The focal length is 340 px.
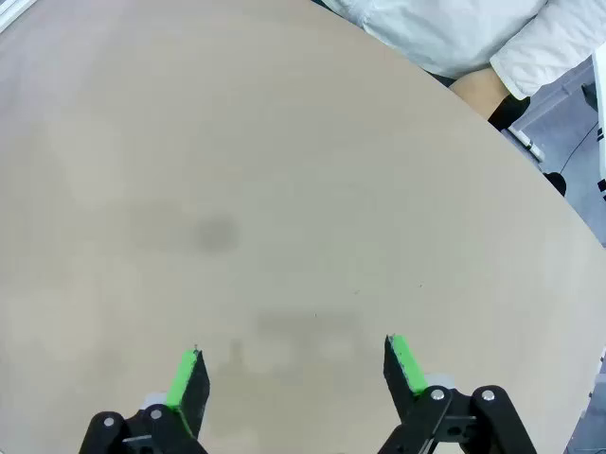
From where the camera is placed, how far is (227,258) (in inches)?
9.98

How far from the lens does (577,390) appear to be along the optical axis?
0.298m

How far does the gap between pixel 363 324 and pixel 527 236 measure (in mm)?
201

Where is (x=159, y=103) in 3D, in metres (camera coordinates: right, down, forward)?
(-0.122, -0.110, 0.258)

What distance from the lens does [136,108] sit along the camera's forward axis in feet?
0.834

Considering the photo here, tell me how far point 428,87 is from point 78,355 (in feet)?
1.309

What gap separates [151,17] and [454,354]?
1.404 ft

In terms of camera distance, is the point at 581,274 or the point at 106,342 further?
the point at 581,274

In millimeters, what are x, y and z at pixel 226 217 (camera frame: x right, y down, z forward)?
(-59, -13, 257)

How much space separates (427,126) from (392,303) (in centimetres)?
16.5

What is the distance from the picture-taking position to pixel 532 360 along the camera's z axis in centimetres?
28.8

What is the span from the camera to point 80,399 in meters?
0.218

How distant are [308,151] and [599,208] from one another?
6.487 ft

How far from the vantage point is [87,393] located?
0.723 ft

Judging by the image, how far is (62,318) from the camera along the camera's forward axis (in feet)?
0.737

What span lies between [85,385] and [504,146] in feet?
1.492

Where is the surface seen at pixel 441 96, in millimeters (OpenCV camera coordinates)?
(137, -136, 304)

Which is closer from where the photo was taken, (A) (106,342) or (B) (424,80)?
(A) (106,342)

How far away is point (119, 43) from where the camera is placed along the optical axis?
10.12 inches

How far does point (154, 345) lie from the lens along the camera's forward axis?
9.30 inches
